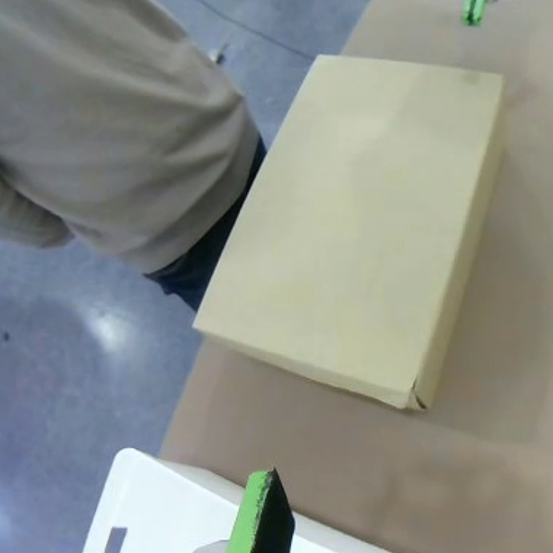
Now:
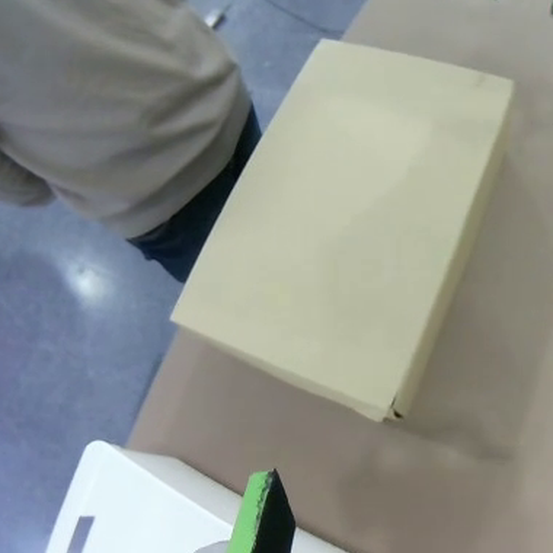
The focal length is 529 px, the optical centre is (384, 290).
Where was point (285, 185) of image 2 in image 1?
[294, 193]
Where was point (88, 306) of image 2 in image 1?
[111, 348]
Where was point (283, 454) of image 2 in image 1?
[307, 455]
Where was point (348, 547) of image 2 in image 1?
[382, 544]
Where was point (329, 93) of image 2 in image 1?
[329, 105]
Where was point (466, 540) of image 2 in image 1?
[499, 527]
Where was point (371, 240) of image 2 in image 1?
[380, 236]
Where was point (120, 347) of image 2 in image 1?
[145, 386]
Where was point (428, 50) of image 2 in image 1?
[420, 61]
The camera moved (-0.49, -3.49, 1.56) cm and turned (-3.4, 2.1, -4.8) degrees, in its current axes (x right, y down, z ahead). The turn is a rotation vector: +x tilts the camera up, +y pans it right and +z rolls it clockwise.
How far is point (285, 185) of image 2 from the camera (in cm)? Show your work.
Match in image 1: (294, 193)
Lens distortion: small
Without the rotation = (294, 193) rotated by (3.4, -2.1, 4.8) degrees = (283, 151)
Shift in y = 151 - 185 = -34 px
Pixels from centre = 151 - 290 = -139 px
Depth = (focal length * move down - pixels from centre * move ahead) / shift = (529 * (-3.49) - (-139) * 1.56) / (-34) = (-1846.21 - (-216.84)) / (-34) = -1629.37 / (-34) = 47.9 cm
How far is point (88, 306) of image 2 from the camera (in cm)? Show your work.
Match in image 1: (111, 348)
Lens distortion: too large to triangulate
Depth by eye ~ 166.2 cm
